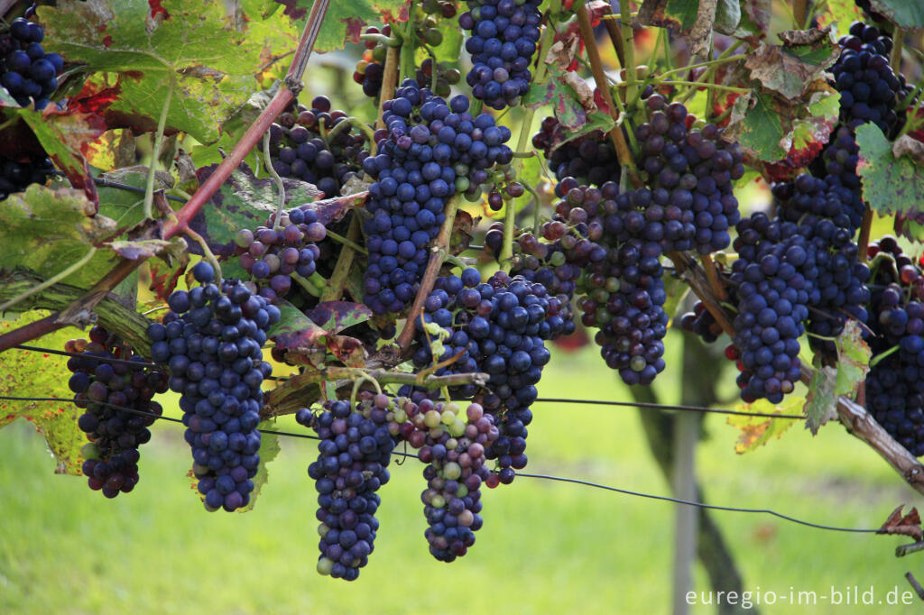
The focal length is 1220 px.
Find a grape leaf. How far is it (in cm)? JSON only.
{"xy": [241, 206], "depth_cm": 75.8}
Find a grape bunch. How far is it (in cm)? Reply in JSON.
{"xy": [218, 380], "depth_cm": 69.5}
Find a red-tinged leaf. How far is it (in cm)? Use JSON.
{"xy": [68, 142], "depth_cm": 68.6}
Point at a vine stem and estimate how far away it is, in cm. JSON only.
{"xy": [522, 148], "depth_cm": 83.0}
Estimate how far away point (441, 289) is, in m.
0.781
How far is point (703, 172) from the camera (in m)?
0.884
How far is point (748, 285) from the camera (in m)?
0.919
